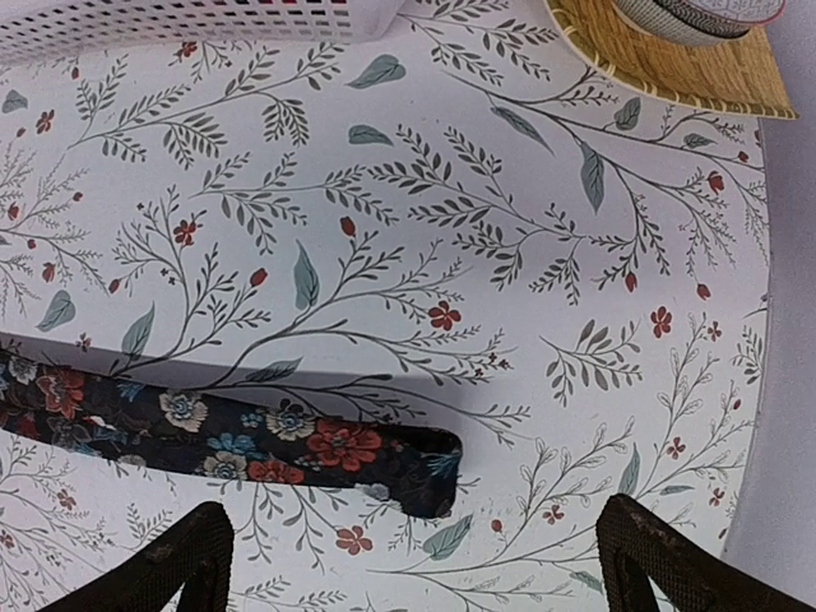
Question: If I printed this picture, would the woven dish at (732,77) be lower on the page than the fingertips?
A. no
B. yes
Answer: A

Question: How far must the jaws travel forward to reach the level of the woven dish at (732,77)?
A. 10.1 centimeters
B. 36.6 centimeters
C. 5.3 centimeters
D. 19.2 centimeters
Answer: D

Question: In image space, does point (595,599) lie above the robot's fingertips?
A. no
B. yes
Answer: A

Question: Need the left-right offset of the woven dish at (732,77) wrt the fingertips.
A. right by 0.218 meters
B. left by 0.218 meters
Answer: A

